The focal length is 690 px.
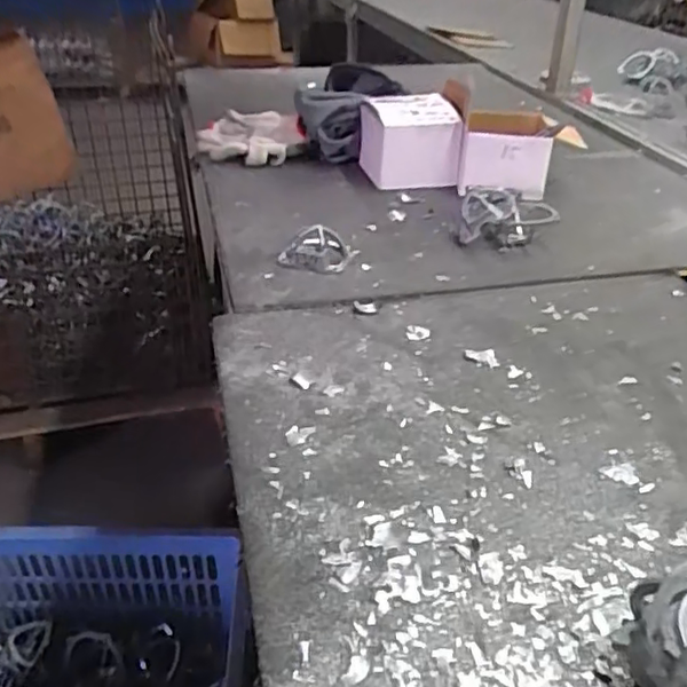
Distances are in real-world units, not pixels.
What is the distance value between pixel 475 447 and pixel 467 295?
280mm

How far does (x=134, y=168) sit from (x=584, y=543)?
2.12m

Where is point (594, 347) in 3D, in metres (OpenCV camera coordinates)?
(0.273, 0.004, 0.748)

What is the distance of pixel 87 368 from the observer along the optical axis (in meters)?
1.62

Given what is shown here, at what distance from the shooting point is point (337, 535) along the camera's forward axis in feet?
1.67

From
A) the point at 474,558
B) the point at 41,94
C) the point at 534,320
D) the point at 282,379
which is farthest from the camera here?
the point at 41,94

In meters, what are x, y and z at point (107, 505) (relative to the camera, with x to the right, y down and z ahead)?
(-0.579, 0.397, 1.690)

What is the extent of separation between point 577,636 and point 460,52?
7.218 ft

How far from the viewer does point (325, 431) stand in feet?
2.00

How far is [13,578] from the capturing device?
3.289ft

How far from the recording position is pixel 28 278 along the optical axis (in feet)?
5.68

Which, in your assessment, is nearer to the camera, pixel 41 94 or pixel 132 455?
pixel 132 455

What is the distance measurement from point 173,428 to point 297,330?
39.85 inches

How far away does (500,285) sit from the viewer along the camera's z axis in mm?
868

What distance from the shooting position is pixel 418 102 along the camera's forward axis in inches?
46.22

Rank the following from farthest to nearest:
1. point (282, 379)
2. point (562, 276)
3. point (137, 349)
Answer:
point (137, 349)
point (562, 276)
point (282, 379)

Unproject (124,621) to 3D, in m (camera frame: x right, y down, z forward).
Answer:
(-0.335, 0.425, 1.055)

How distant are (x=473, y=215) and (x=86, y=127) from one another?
5.585ft

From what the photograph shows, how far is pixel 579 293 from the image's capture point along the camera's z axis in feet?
2.80

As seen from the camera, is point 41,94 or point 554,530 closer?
point 554,530

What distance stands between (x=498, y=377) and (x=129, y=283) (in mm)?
1301

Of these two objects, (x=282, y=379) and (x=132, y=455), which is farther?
(x=132, y=455)

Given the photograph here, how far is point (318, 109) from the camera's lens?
1232mm
